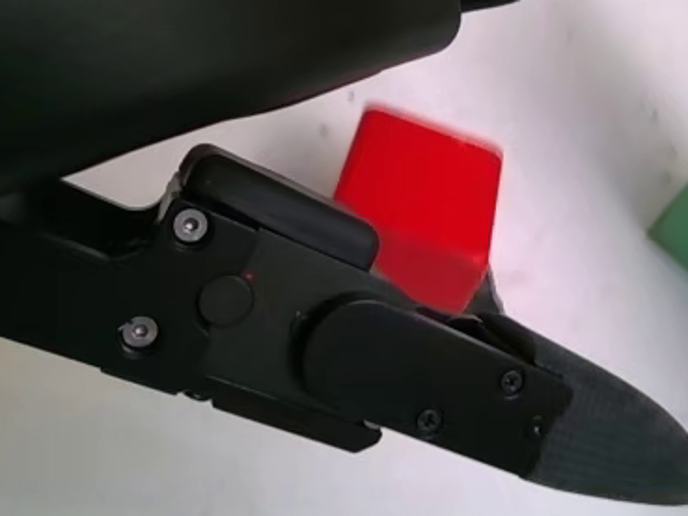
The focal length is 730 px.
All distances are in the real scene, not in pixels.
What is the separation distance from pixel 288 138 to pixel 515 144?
3.69 inches

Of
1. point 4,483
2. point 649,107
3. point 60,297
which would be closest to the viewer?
point 60,297

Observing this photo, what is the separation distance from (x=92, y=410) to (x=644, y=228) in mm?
208

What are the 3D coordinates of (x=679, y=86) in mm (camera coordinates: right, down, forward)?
(163, -83, 339)

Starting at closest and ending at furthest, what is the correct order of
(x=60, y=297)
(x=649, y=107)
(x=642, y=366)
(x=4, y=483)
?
(x=60, y=297) < (x=4, y=483) < (x=642, y=366) < (x=649, y=107)

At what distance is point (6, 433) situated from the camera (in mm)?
184

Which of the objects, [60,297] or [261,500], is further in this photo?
[261,500]

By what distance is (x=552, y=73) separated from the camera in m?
0.319

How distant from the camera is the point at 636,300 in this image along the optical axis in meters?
0.259

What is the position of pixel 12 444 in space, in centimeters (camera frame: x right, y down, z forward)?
(-7.9, 4.4, 18.4)

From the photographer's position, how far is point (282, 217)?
0.088 meters

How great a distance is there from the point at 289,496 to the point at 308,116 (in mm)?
135

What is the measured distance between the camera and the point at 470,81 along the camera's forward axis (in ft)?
0.992

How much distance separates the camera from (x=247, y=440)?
199mm

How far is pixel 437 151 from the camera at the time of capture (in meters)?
0.203

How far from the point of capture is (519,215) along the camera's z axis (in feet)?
0.883

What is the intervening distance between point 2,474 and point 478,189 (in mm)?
137

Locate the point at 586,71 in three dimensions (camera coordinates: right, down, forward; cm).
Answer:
(11.2, -8.6, 32.6)

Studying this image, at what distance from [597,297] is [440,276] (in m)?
0.089

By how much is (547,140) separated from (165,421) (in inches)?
7.35

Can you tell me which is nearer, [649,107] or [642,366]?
[642,366]

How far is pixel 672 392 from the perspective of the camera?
0.241 m

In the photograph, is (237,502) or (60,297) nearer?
(60,297)
